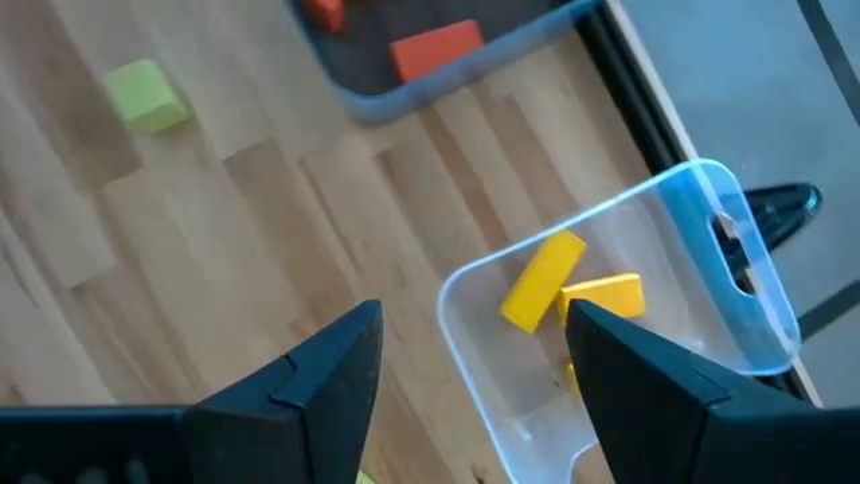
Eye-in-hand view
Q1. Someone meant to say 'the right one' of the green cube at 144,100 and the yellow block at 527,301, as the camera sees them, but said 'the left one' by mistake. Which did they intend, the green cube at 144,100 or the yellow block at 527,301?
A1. the yellow block

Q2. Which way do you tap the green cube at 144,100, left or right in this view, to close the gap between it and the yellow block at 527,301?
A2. right

